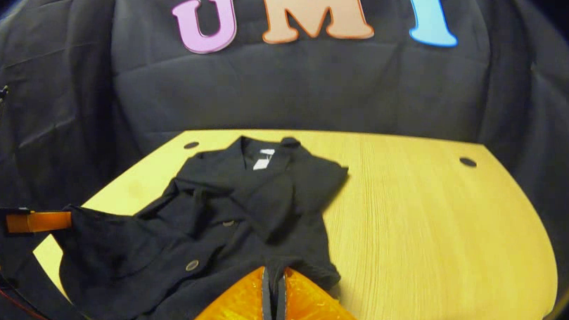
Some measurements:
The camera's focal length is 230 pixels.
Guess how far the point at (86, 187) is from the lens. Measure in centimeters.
Looks like 87.9 cm.
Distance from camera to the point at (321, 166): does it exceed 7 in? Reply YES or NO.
YES
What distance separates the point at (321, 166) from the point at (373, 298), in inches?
Estimated: 11.6 in.
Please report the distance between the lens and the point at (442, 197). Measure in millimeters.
Close to 354 mm.
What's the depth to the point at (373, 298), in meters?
Depth: 0.195 m.
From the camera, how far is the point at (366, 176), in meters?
I'd estimate 0.438 m.
